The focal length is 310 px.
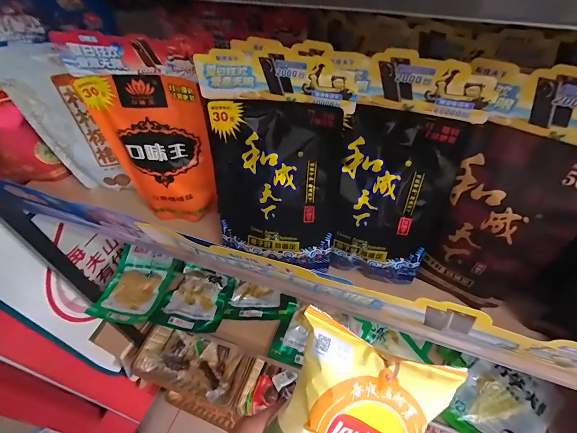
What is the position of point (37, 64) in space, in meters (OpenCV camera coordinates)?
(-0.308, -0.187, 0.379)

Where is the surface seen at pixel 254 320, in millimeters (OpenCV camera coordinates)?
(-80, 242, 720)

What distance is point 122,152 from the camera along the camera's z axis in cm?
40.5

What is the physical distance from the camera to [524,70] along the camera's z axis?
0.23m

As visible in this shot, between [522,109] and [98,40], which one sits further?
[98,40]

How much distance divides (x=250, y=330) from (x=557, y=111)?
0.65 meters

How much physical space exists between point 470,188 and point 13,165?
656mm

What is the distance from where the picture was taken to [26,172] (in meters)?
0.52

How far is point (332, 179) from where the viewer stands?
346 millimetres

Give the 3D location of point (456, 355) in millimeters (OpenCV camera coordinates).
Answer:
(351, 289, 645)

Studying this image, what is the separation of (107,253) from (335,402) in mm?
749

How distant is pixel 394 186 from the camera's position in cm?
32.4

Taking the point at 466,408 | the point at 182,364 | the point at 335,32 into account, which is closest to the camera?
the point at 335,32

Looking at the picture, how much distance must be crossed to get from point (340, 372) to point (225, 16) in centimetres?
39.5

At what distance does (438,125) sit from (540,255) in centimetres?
16.2

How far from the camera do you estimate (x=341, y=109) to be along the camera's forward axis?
0.962 ft

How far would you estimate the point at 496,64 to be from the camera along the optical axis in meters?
0.24

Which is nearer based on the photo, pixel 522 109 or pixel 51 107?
pixel 522 109

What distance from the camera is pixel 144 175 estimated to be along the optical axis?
0.41 meters

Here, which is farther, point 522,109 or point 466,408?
point 466,408

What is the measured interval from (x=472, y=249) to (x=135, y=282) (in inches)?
28.50

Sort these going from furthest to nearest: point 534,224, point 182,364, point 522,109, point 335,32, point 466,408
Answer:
point 182,364, point 466,408, point 335,32, point 534,224, point 522,109

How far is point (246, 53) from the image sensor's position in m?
0.28
